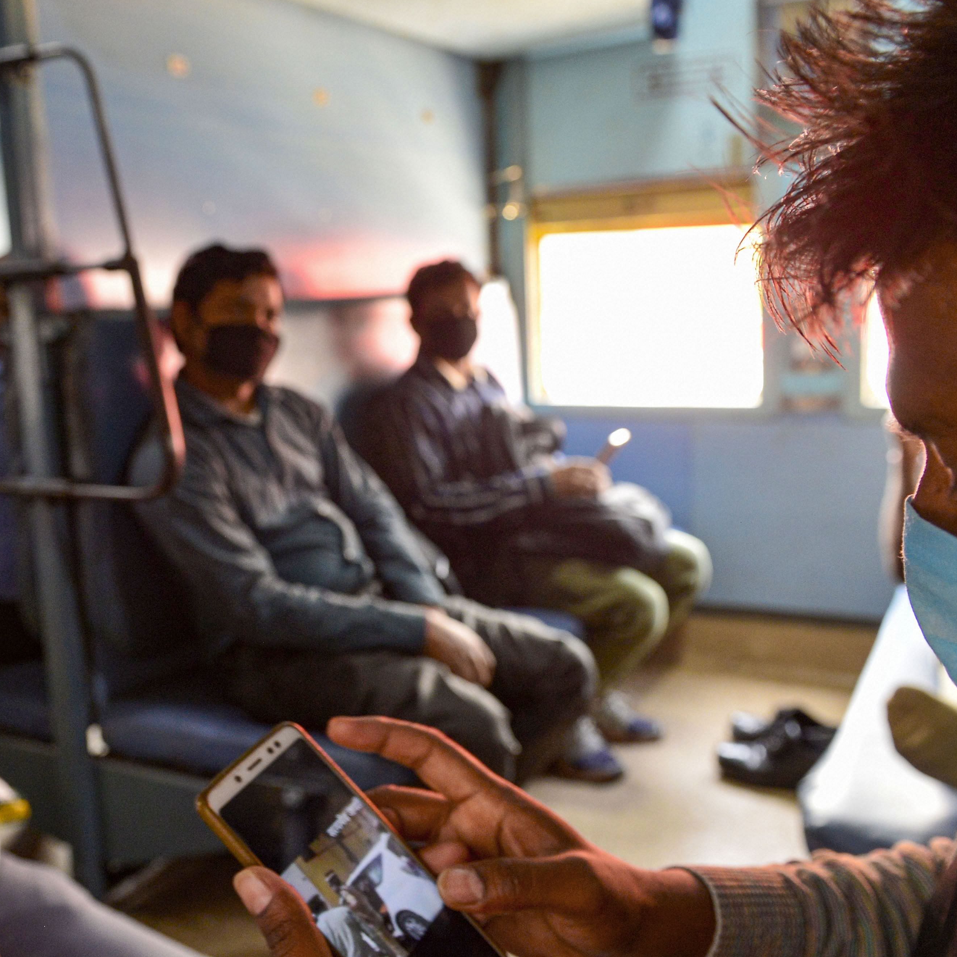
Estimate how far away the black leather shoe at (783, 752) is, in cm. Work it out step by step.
Edge pixels: (717, 747), (826, 747)
Physical size across the view ≈ 27.6 cm
Size in pixels = 826 - 717 = 109 px
Focal length ≈ 1060 px
Distance from the camera = focal length · physical size / size in pixels = 1060 · 27.6 / 109 = 268.4 cm
